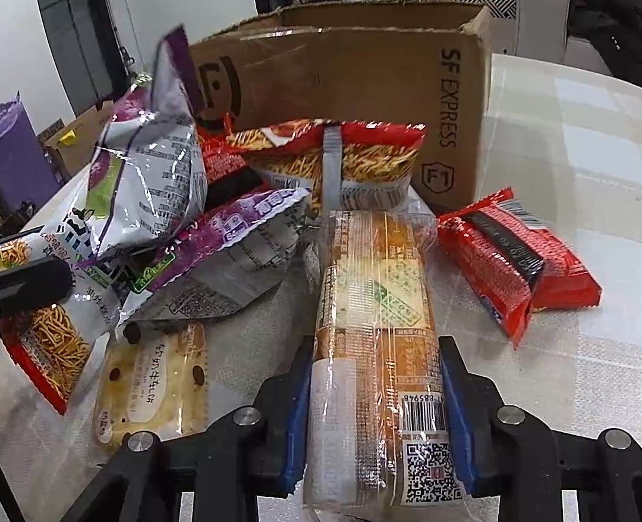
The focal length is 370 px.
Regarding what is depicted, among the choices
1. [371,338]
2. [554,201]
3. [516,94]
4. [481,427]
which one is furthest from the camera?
[516,94]

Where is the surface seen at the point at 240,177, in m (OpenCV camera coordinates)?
(-0.038, -0.038, 0.164)

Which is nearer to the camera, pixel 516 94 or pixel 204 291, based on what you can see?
pixel 204 291

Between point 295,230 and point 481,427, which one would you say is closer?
point 481,427

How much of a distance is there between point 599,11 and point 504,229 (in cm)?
145.9

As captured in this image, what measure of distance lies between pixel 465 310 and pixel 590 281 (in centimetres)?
6.3

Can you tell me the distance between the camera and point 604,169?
0.686ft

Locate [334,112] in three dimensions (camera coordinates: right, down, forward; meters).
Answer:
(0.005, -0.078, 0.182)

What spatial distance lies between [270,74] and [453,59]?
0.322ft

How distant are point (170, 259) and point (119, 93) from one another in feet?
10.163

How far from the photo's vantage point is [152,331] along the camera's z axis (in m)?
0.176

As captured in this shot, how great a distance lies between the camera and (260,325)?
17.5 centimetres

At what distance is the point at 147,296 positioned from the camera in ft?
0.446

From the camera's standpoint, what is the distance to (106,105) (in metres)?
1.356

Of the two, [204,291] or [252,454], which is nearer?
[252,454]

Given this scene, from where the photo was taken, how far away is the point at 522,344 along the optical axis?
0.138m

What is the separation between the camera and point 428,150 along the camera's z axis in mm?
175

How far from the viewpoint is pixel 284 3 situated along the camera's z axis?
65.54 inches

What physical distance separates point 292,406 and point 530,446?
55 mm

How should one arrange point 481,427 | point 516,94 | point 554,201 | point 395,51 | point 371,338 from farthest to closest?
point 516,94
point 554,201
point 395,51
point 371,338
point 481,427

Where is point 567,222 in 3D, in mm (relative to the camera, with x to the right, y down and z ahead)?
(146, -23, 180)

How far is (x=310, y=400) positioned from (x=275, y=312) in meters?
0.089

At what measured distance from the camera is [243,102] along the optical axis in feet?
0.667
